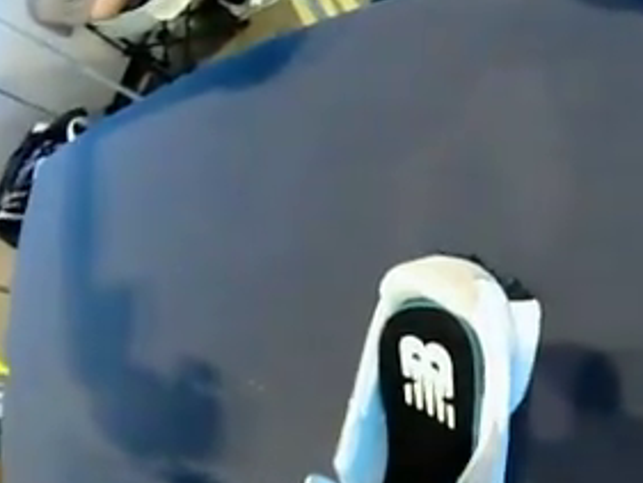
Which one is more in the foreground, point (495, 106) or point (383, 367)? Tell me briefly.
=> Should be point (383, 367).
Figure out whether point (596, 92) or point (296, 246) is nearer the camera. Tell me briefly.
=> Point (596, 92) is closer to the camera.
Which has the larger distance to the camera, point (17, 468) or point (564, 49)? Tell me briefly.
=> Point (17, 468), I'd say.
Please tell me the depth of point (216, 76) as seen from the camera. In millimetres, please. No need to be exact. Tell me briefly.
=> I'd estimate 602 millimeters.
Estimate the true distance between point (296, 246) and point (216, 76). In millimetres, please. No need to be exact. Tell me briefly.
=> 300 millimeters or so.
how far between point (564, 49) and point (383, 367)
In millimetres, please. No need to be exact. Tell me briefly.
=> Best guess: 305 millimeters.
